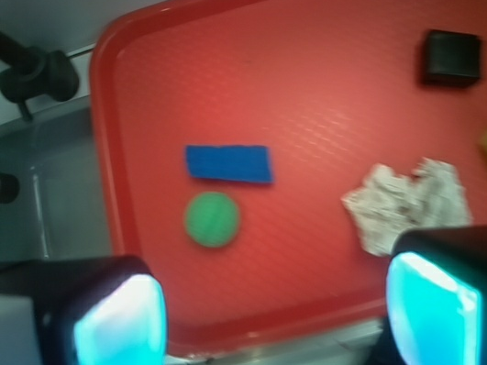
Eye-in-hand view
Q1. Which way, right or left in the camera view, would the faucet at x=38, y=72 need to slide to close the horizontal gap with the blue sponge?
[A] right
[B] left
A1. A

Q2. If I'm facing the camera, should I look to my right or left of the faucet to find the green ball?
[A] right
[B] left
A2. B

